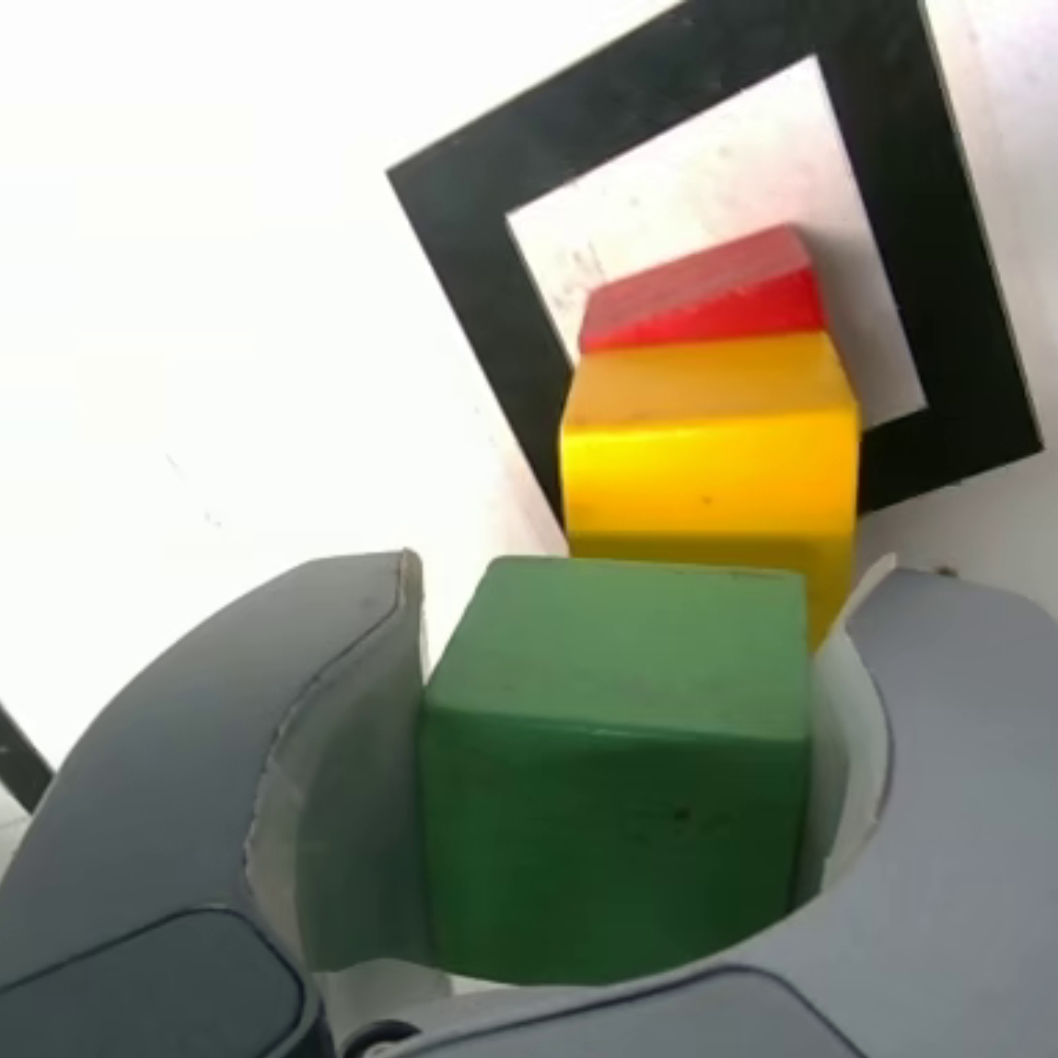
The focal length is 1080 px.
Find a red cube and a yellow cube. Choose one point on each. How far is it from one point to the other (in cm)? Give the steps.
Red cube: at (705, 291), depth ≈ 18.1 cm
Yellow cube: at (705, 470), depth ≈ 15.0 cm
Difference across the image ≈ 3.7 cm
Depth difference = 18.1 − 15.0 = 3.1 cm
Straight-line distance = √(difference across the image² + depth difference²) = √(3.7² + 3.1²) = 4.8 cm
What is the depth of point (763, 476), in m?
0.148
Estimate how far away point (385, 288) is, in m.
0.225
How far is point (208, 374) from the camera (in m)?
0.243
